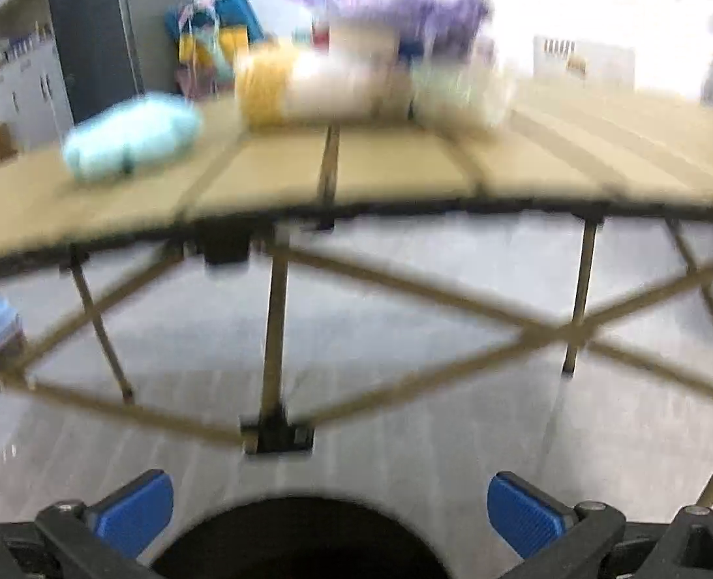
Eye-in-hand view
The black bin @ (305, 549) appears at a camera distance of 0.343 m.
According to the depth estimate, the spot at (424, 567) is 0.279 m from the camera.
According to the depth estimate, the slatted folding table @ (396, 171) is 0.197 m from the camera.
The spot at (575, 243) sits 1.287 m from the camera.
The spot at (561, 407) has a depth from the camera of 0.744 m.
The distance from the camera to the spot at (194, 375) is 0.902 m.
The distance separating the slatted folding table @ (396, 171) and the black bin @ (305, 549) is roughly 0.298 m.
